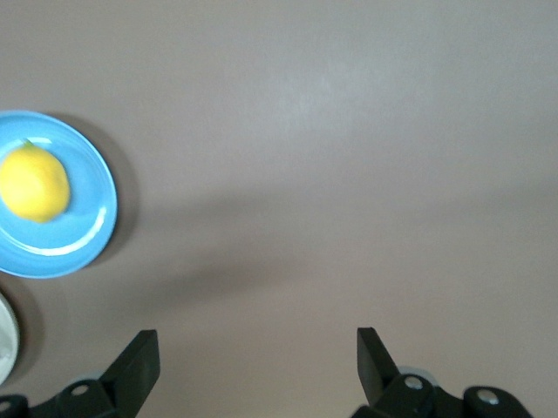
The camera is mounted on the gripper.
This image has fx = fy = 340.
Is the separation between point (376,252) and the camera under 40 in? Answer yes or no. Yes
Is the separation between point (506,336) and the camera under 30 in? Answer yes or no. Yes
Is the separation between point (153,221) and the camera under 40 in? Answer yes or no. Yes
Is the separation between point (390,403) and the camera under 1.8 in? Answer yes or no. No
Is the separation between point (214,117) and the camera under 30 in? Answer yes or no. Yes
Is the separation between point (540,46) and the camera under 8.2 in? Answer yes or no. No
